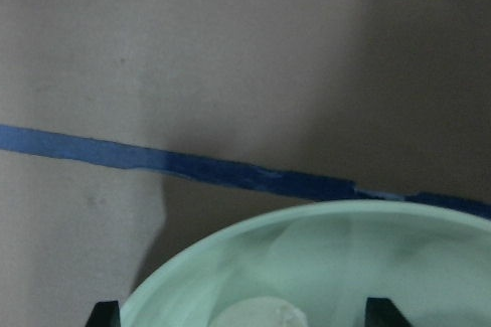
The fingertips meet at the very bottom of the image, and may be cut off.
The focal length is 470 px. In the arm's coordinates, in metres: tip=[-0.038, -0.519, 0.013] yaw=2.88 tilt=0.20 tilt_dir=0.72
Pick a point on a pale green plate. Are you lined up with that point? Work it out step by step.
Pale green plate: pixel (450, 266)
Going straight down, the gripper lands at: (241, 290)
Error right in the picture ≈ 0.073 m
Error up in the picture ≈ 0.012 m
Picture right, in the arm's axes = (cos(yaw), sin(yaw)) = (cos(2.88), sin(2.88)) = (-0.966, 0.259)
Picture up, in the arm's axes = (-sin(yaw), cos(yaw)) = (-0.259, -0.966)
Move = error right × picture right + error up × picture up = 0.073 × (-0.966, 0.259) + 0.012 × (-0.259, -0.966) = (-0.074, 0.007) m
Target = tip + move = (-0.038, -0.519) + (-0.074, 0.007) = (-0.112, -0.512) m
Distance to move = √((-0.074)² + 0.007²) = 0.074 m
Lined up (within 0.02 m)? 0.074 ≥ 0.02, so no
